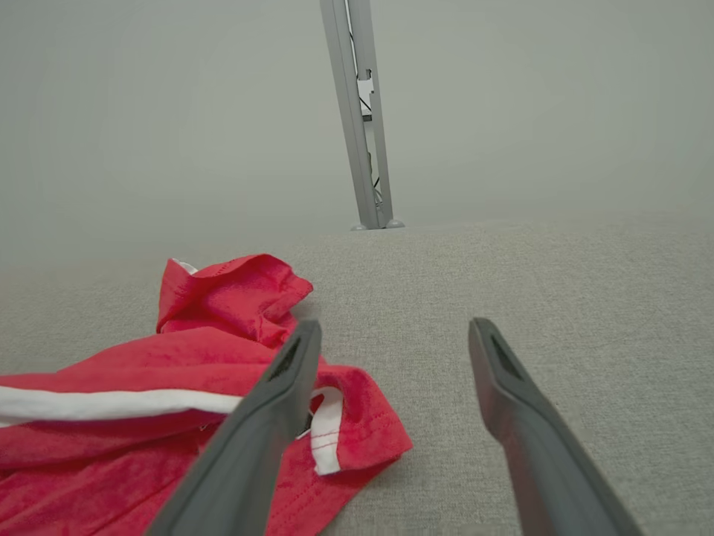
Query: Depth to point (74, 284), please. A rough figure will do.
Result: 421 mm
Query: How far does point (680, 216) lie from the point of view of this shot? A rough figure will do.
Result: 367 mm
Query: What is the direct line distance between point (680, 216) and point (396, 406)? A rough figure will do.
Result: 391 mm
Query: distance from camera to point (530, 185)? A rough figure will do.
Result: 663 mm
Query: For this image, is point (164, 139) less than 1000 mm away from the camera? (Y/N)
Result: Y
